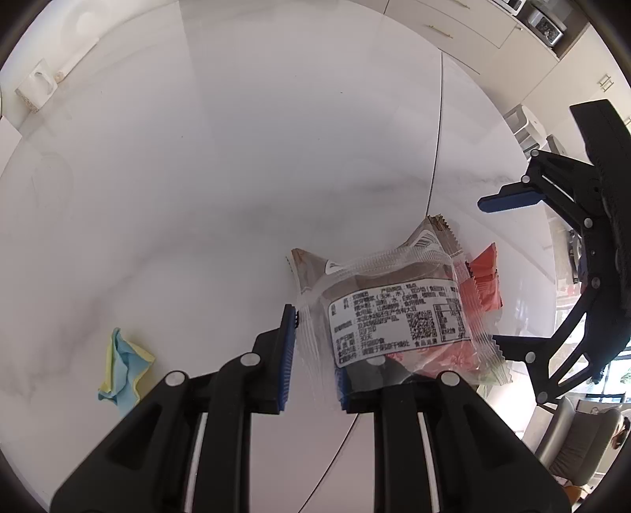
farther item, the surface at x=392, y=392 vs the surface at x=248, y=72 - The surface at x=248, y=72.
farther item, the surface at x=475, y=141 vs the surface at x=207, y=255 - The surface at x=475, y=141.
farther item, the surface at x=343, y=445 vs the surface at x=341, y=125 - The surface at x=341, y=125.
straight-line distance the surface at x=341, y=125 to the surface at x=207, y=255 - 149 millimeters.
the surface at x=127, y=191 distance from lens - 151 millimeters.
